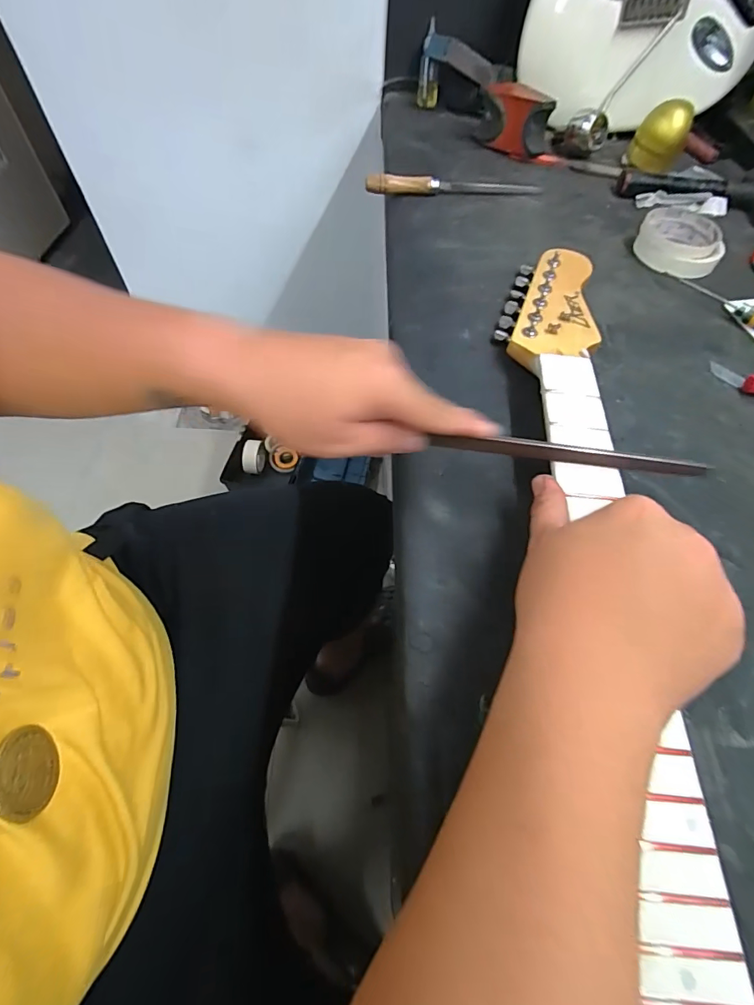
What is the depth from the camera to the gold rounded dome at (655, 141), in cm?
60.5
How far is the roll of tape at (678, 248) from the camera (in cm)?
51.1
